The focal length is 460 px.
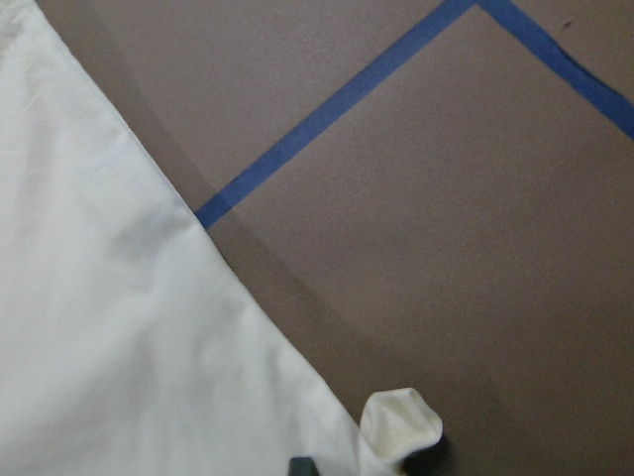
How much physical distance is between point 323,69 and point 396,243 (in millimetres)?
84

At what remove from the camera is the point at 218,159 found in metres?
0.20

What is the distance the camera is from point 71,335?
0.20 metres

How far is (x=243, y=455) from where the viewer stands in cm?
17.0

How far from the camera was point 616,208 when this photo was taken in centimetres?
16.2

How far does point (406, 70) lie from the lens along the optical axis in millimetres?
191

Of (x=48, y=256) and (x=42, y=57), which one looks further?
(x=42, y=57)

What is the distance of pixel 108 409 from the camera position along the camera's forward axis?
0.19m

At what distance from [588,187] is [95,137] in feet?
0.69

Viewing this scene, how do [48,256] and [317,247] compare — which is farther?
[48,256]

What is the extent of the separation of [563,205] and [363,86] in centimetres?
9.2

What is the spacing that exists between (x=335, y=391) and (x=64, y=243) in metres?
0.14

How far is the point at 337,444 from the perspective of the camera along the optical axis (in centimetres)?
16.0

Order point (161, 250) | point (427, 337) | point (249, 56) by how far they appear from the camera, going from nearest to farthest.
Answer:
1. point (427, 337)
2. point (161, 250)
3. point (249, 56)

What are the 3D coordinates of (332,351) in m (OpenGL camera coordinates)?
(0.005, -0.044, -0.175)

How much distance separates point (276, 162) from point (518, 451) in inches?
5.56

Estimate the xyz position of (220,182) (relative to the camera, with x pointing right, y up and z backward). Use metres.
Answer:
(-0.043, 0.024, -0.201)

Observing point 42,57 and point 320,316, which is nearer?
point 320,316

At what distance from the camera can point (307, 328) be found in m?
0.18

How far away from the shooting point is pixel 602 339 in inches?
6.09

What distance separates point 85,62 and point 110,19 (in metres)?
0.03

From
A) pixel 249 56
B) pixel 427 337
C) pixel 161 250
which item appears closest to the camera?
pixel 427 337

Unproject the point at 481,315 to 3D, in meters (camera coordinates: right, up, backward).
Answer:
(0.059, -0.029, -0.165)
